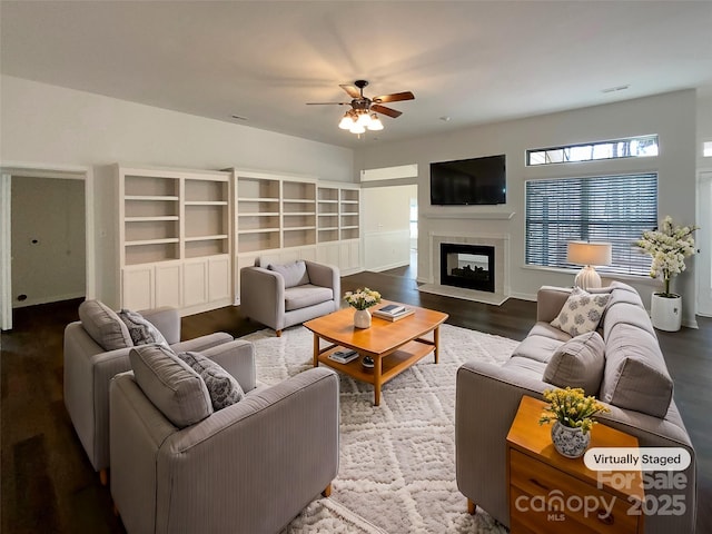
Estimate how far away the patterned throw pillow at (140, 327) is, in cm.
234.0
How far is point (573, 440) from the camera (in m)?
1.28
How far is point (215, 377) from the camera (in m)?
1.62
